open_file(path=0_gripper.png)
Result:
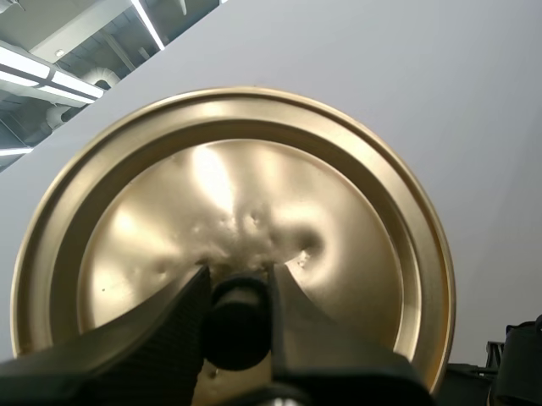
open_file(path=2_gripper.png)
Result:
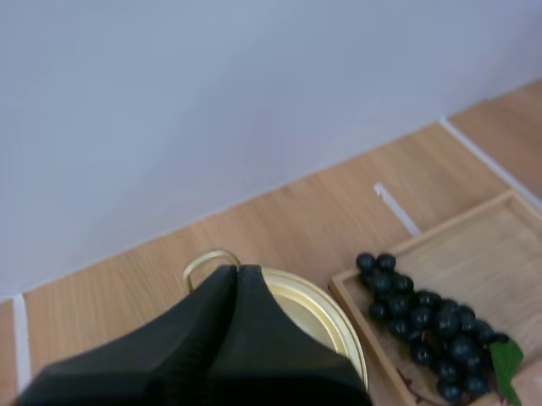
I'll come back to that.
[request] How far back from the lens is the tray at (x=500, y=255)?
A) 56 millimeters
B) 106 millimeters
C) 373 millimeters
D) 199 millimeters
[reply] C
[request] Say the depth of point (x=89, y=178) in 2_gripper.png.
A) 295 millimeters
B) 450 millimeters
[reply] A
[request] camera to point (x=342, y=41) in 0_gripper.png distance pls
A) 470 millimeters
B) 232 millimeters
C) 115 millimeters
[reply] A
